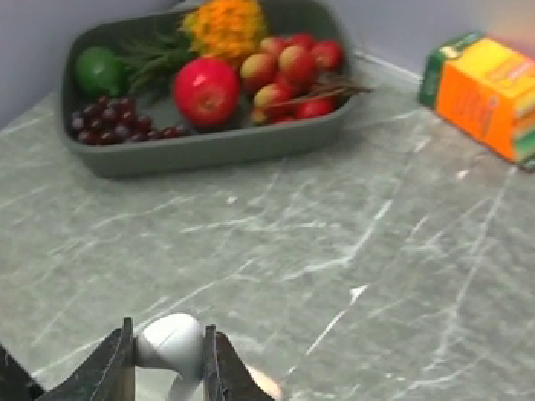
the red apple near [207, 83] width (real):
3 inches
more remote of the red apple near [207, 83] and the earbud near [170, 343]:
The red apple
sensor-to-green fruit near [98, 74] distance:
30 inches
